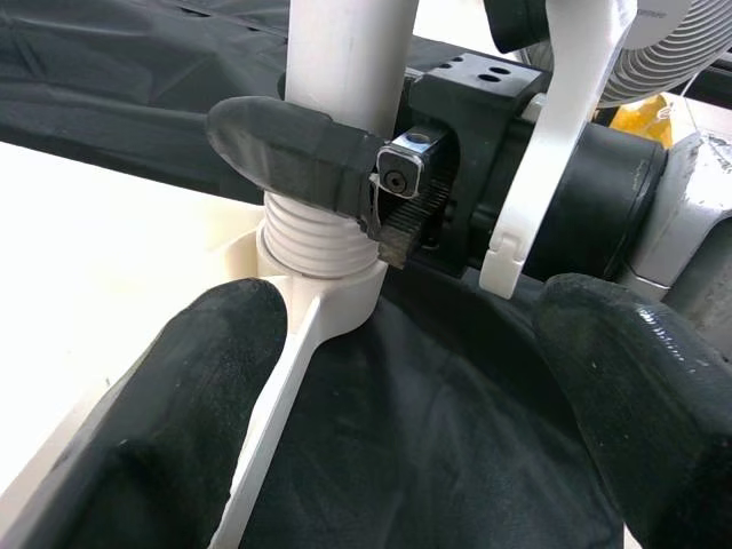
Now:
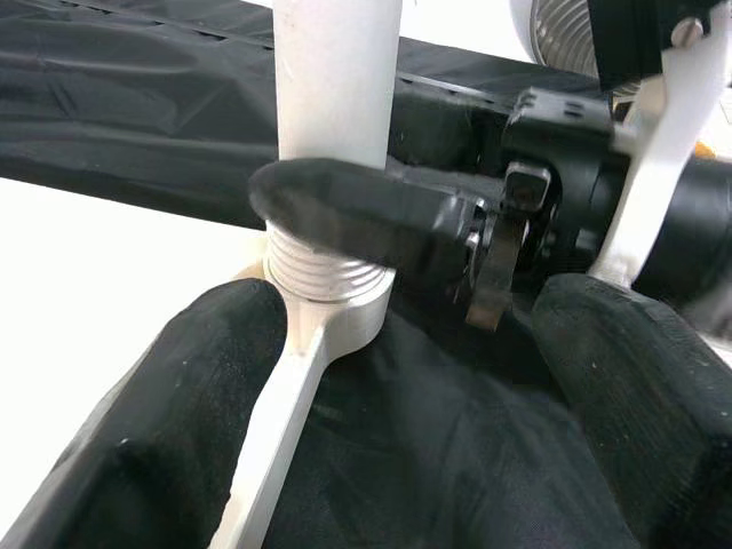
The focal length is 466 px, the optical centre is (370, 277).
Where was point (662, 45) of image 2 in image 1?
moved
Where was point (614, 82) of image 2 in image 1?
moved
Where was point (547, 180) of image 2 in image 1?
moved
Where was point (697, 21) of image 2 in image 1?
out of view
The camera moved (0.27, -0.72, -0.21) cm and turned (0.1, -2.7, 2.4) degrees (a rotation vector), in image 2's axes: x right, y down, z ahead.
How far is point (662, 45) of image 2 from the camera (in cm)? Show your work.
In image 1: it moved, so can't triangulate
Depth ~ 9.0 cm
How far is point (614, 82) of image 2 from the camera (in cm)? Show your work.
In image 1: it moved, so can't triangulate
Depth ~ 10.3 cm
